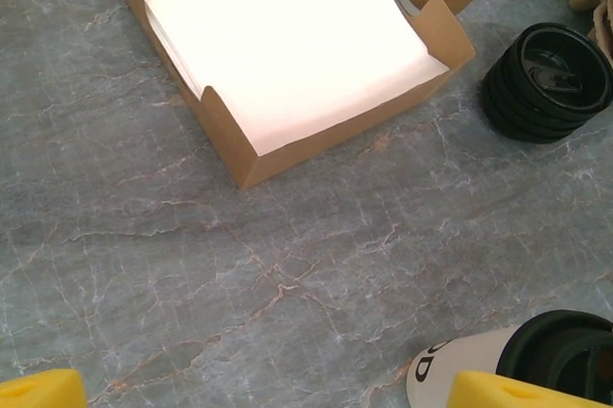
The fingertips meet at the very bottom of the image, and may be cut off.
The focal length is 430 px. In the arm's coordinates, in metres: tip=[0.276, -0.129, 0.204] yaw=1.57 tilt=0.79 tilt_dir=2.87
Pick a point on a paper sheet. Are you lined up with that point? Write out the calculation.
Paper sheet: pixel (301, 51)
Going straight down, the gripper lands at: (191, 374)
Error right in the picture ≈ 0.070 m
Error up in the picture ≈ 0.235 m
Picture right, in the arm's axes = (cos(yaw), sin(yaw)) = (cos(1.57), sin(1.57)) = (0.001, 1.000)
Picture up, in the arm's axes = (-sin(yaw), cos(yaw)) = (-1.000, 0.001)
Move = error right × picture right + error up × picture up = 0.070 × (0.001, 1.000) + 0.235 × (-1.000, 0.001) = (-0.235, 0.070) m
New position = tip + move = (0.276, -0.129) + (-0.235, 0.070) = (0.041, -0.059) m
Length of the move = √((-0.235)² + 0.070²) = 0.245 m
Lined up (within 0.02 m)? 0.245 ≥ 0.02, so no
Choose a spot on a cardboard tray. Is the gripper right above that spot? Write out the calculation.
Cardboard tray: pixel (435, 24)
Going straight down, the gripper lands at: (191, 374)
Error right in the picture ≈ 0.183 m
Error up in the picture ≈ 0.272 m
Picture right, in the arm's axes = (cos(yaw), sin(yaw)) = (cos(1.57), sin(1.57)) = (0.001, 1.000)
Picture up, in the arm's axes = (-sin(yaw), cos(yaw)) = (-1.000, 0.001)
Move = error right × picture right + error up × picture up = 0.183 × (0.001, 1.000) + 0.272 × (-1.000, 0.001) = (-0.272, 0.183) m
New position = tip + move = (0.276, -0.129) + (-0.272, 0.183) = (0.004, 0.054) m
Length of the move = √((-0.272)² + 0.183²) = 0.328 m
Lined up (within 0.02 m)? 0.328 ≥ 0.02, so no
